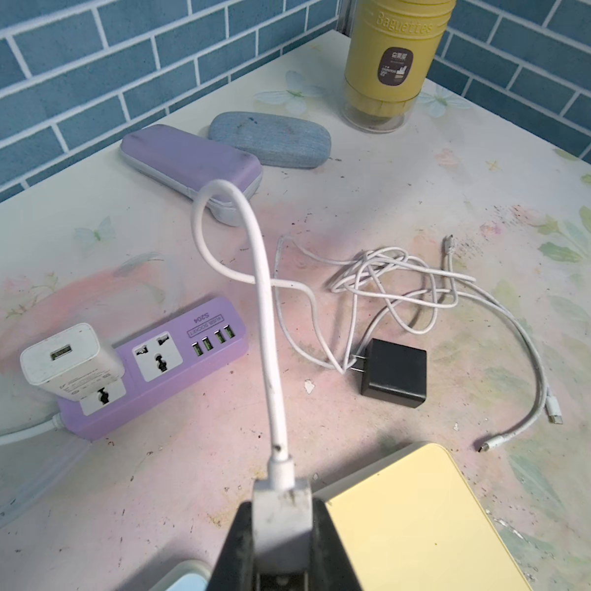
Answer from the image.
Would lining up on the purple power strip located at column 177, row 358 mean heading right? No.
Would moving the gripper 0.1 m in its pointing direction leave it still before the black adapter located at column 393, row 371? Yes.
Along the direction of approach, how far does the purple power strip located at column 177, row 358 lie ahead of the tips? Round it. About 0.17 m.
Where does the black adapter located at column 393, row 371 sit laterally compared with the fingertips? Round it. Right 0.10 m.
